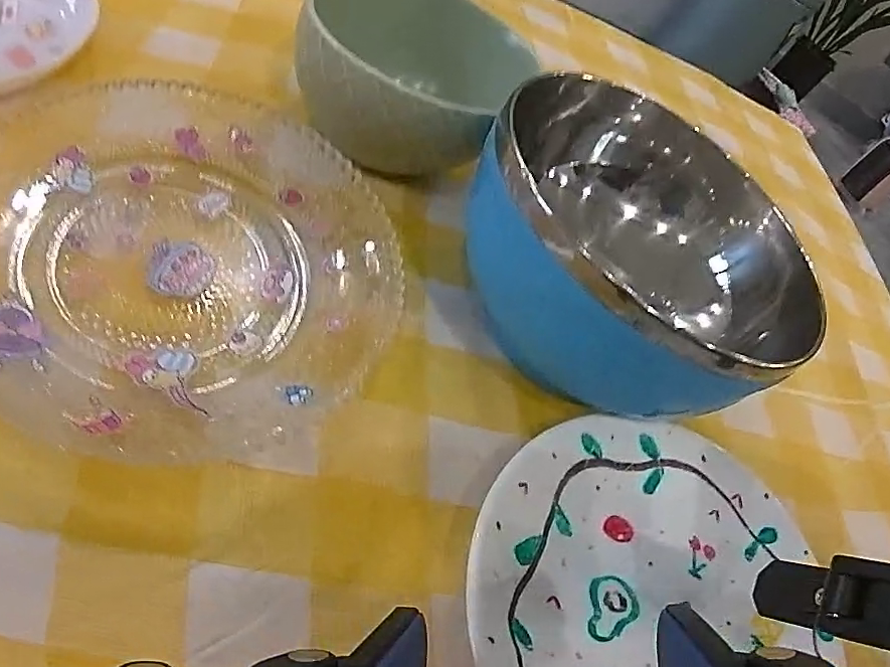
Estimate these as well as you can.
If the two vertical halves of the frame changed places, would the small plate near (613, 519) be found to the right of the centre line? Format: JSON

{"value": "no"}

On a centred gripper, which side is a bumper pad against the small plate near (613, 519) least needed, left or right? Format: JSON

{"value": "left"}

